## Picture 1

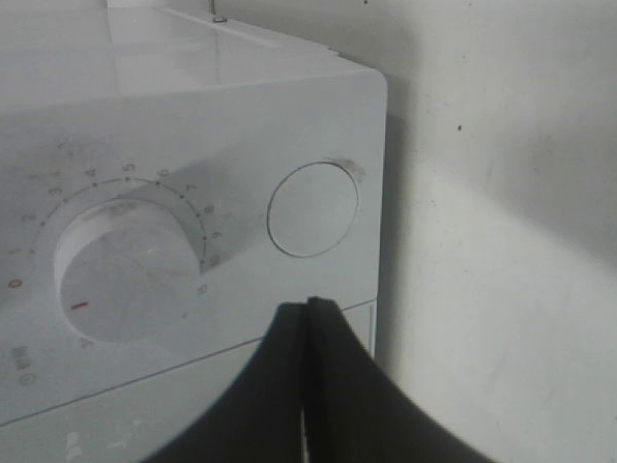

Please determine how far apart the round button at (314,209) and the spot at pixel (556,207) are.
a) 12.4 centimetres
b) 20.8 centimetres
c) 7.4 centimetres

c) 7.4 centimetres

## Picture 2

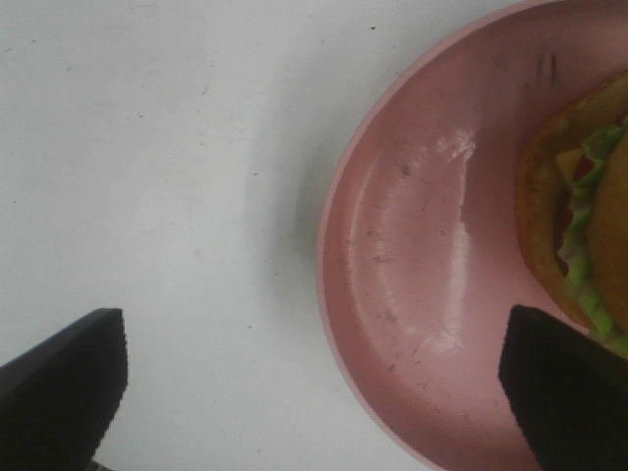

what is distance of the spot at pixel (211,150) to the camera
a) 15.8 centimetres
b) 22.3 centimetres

b) 22.3 centimetres

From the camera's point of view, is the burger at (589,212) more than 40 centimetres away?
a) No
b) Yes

a) No

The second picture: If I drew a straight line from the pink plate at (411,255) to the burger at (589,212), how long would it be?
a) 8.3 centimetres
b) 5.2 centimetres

a) 8.3 centimetres

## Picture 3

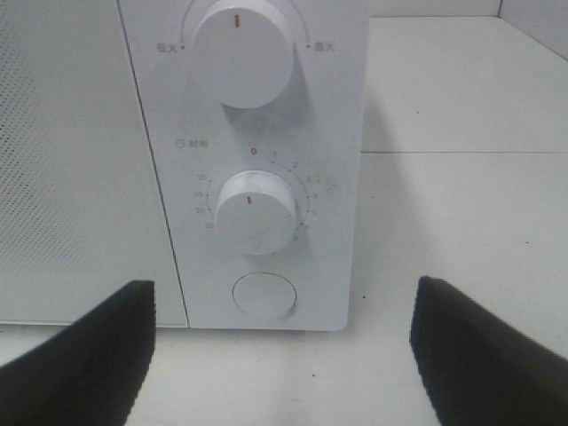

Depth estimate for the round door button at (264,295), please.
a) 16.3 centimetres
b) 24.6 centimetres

b) 24.6 centimetres

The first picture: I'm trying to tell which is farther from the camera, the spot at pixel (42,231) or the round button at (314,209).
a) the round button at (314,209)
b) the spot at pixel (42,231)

a) the round button at (314,209)

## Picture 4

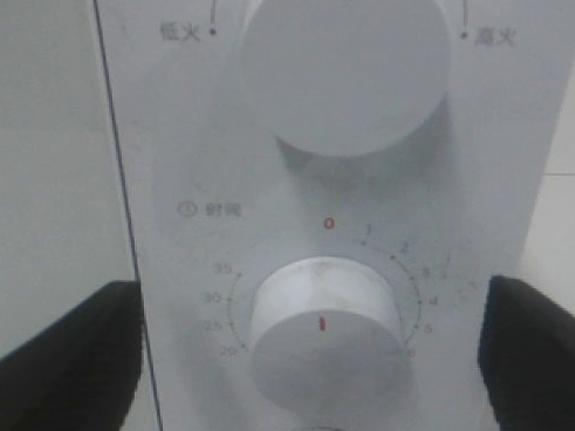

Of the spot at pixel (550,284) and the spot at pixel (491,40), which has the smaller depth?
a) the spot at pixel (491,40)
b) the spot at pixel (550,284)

a) the spot at pixel (491,40)

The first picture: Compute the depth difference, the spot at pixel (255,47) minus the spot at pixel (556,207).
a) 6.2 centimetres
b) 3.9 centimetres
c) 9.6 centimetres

a) 6.2 centimetres

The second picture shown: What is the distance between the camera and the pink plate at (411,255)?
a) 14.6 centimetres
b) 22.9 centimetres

b) 22.9 centimetres

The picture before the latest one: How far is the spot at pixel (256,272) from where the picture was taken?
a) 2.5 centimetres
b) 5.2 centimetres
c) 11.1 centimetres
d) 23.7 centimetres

d) 23.7 centimetres

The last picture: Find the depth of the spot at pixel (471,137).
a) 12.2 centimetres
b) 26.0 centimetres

a) 12.2 centimetres

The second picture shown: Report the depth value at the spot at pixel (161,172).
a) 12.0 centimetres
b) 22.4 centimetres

b) 22.4 centimetres

